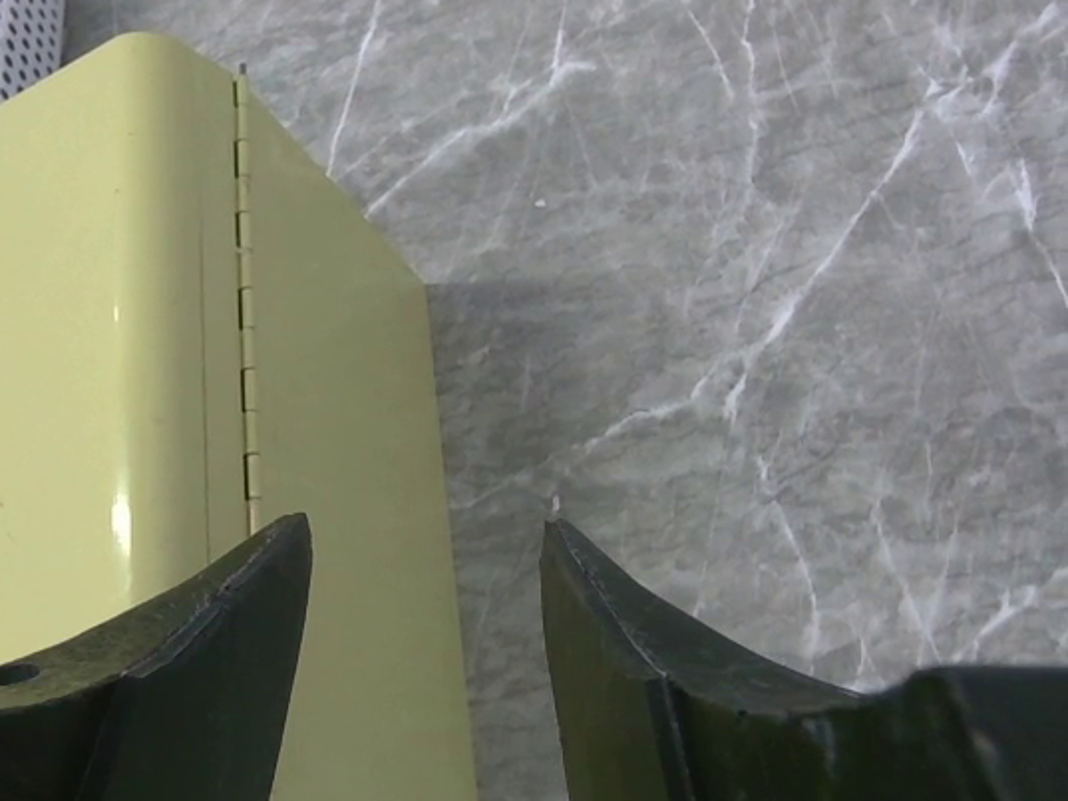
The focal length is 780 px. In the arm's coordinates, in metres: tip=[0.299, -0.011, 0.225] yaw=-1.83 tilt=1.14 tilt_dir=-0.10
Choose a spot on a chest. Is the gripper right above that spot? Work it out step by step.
Chest: pixel (34, 364)
Going straight down, the gripper lands at: (602, 590)
Offset right in the image: about -0.123 m
Offset up in the image: about 0.053 m
Image right, in the arm's axes = (cos(yaw), sin(yaw)) = (cos(-1.83), sin(-1.83)) = (-0.256, -0.967)
Image up, in the arm's axes = (-sin(yaw), cos(yaw)) = (0.967, -0.256)
Move = offset right * image right + offset up * image up = -0.123 * (-0.256, -0.967) + 0.053 * (0.967, -0.256) = (0.083, 0.105) m
New position = tip + move = (0.299, -0.011) + (0.083, 0.105) = (0.382, 0.094) m
Length of the move = sqrt(0.083^2 + 0.105^2) = 0.134 m
Lined up (within 0.02 m)? 0.134 >= 0.02, so no
